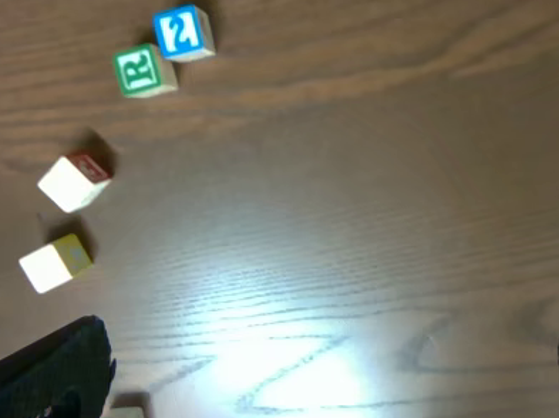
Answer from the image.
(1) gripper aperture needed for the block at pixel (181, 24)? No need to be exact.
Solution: It measures about 35 millimetres.
